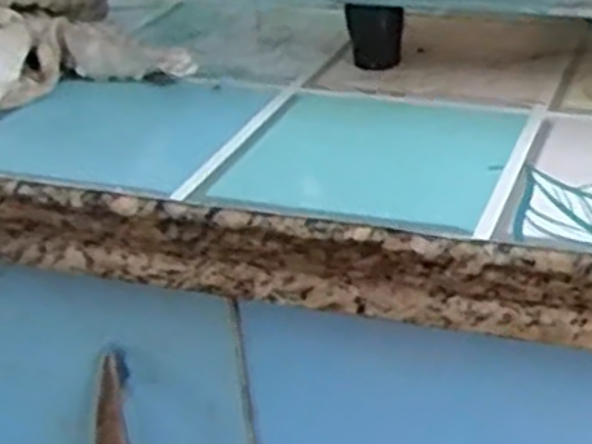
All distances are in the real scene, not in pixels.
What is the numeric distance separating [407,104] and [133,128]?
110 mm

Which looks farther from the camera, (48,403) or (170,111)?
(48,403)

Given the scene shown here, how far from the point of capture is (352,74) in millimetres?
425

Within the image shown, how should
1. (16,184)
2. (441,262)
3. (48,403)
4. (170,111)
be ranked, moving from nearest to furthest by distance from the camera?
(441,262), (16,184), (170,111), (48,403)

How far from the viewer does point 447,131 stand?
0.39m

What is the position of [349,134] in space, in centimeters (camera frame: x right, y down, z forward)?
(2.1, -3.3, 38.3)

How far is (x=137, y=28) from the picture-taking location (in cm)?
48.8

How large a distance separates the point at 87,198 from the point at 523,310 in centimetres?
14.6

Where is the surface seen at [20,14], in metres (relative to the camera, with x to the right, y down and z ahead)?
(-0.108, -0.082, 0.430)

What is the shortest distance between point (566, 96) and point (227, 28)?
17.0cm

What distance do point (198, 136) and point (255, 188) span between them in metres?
0.07

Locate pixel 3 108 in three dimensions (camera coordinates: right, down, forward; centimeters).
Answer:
(-10.8, -4.2, 40.3)

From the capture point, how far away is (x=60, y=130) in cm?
41.4

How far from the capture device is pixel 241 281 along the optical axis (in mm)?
340

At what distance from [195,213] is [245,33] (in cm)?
17.0

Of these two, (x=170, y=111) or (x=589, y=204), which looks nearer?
(x=589, y=204)

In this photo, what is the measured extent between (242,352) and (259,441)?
47 millimetres

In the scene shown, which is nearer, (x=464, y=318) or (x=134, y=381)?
(x=464, y=318)

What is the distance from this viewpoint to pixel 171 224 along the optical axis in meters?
0.33

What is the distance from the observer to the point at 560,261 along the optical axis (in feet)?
0.94

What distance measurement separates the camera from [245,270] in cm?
33.4

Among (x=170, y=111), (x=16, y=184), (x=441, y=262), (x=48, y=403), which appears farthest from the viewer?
(x=48, y=403)

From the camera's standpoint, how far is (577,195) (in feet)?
1.03
